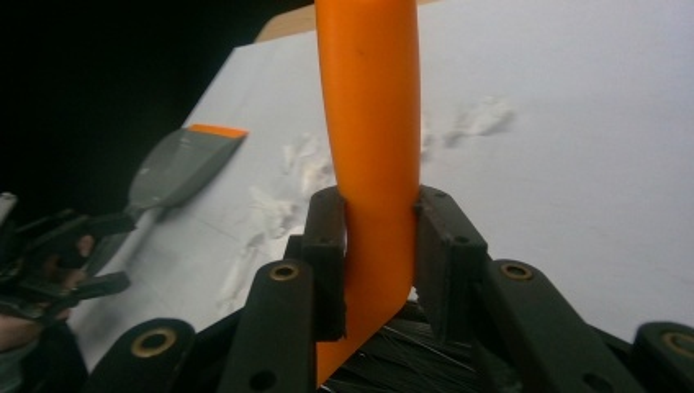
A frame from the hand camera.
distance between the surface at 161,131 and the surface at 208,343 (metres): 0.83
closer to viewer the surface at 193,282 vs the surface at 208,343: surface at 208,343
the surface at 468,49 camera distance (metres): 0.30
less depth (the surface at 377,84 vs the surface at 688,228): surface at 377,84
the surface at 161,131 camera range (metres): 0.78
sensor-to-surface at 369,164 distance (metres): 0.09
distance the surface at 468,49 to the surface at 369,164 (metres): 0.26
